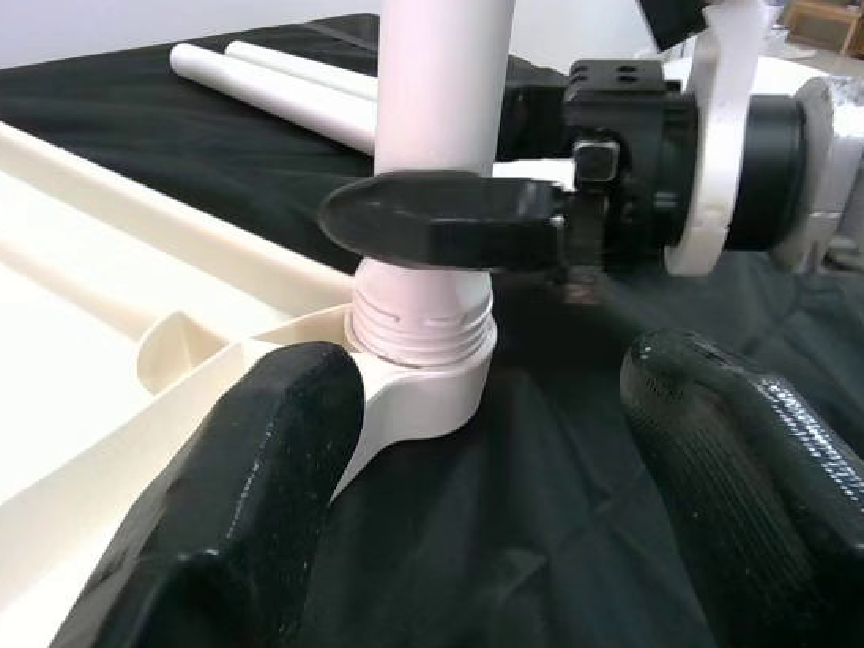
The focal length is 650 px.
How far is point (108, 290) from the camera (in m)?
0.239
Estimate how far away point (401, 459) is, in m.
0.220
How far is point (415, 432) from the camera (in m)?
0.220
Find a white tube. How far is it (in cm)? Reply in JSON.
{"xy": [298, 106], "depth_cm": 41.5}
